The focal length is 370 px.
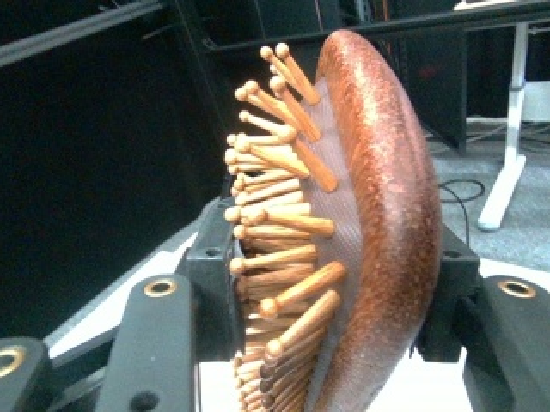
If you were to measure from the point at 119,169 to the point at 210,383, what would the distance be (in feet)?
3.397

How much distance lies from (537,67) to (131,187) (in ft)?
5.710

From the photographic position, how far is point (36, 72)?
3.394 feet

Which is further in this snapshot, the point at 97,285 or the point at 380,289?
the point at 97,285

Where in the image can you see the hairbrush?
[361, 224]

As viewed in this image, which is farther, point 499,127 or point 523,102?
point 499,127

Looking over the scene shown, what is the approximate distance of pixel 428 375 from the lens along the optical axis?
369 millimetres

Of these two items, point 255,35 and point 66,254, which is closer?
point 66,254

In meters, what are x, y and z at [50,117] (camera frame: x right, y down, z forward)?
(-0.653, -0.258, 1.085)

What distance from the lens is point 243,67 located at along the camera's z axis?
1.387 meters

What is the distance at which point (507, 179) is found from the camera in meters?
1.466

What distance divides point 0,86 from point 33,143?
16.2 cm

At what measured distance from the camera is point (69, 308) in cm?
121.9

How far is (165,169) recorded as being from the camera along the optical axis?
1.451m

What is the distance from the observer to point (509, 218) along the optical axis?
1.341m

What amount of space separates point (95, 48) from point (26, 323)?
2.823ft

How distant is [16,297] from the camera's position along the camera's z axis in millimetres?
1085

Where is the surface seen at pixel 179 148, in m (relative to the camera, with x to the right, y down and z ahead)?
(-0.378, -0.229, 1.484)
